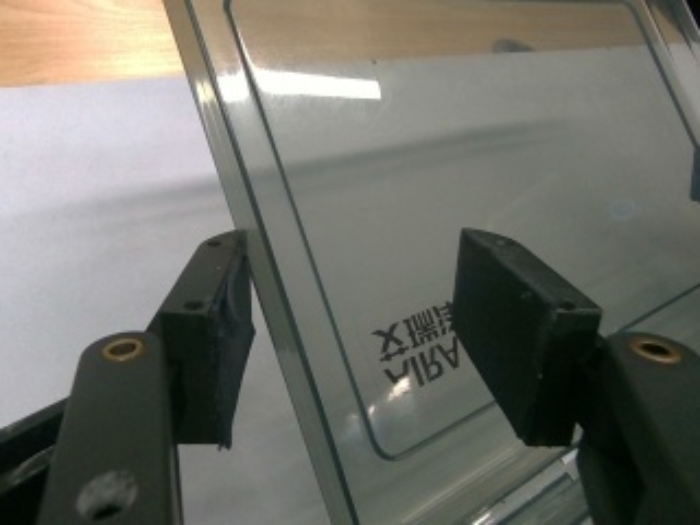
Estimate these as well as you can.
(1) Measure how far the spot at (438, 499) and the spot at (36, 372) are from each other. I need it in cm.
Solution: about 10.0 centimetres
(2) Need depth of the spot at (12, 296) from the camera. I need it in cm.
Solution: about 11.6 centimetres
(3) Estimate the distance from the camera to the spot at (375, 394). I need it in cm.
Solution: about 12.3 centimetres
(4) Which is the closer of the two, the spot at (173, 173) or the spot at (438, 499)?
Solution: the spot at (438, 499)
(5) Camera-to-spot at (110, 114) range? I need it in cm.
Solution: about 16.0 centimetres
